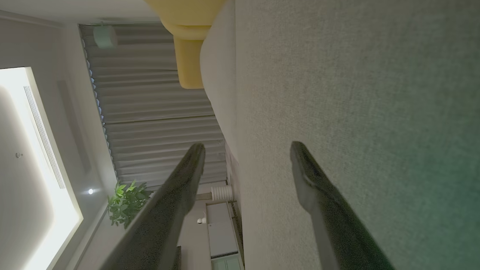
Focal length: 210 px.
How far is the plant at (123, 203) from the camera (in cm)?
304.3
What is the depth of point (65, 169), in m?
2.896
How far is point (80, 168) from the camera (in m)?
3.253
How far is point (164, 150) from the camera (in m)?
3.948
